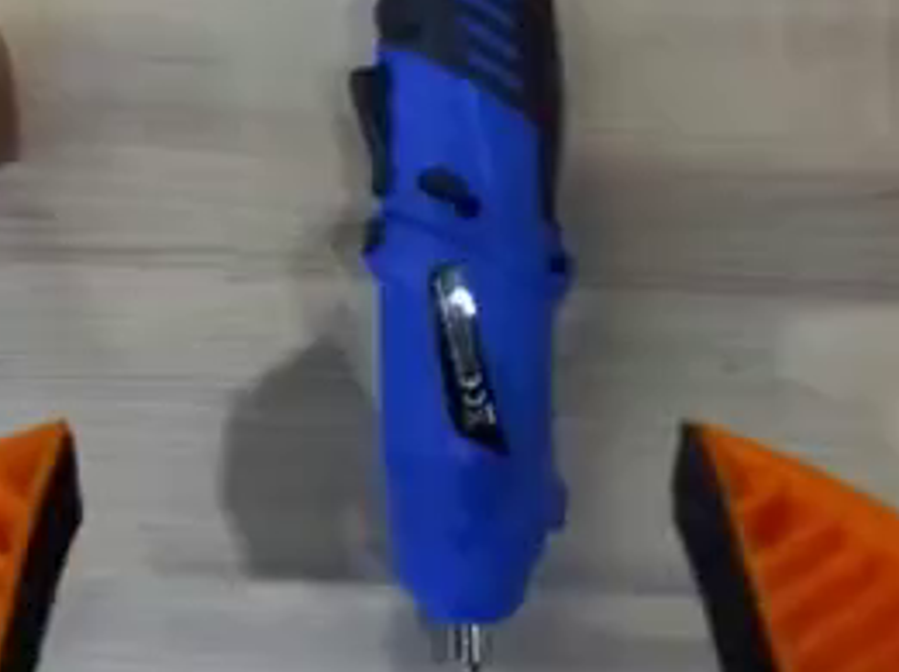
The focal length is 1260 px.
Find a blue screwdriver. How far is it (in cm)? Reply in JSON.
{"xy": [459, 239], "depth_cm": 32.0}
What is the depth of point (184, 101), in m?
0.36
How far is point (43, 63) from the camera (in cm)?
36.0
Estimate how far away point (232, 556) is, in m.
0.37
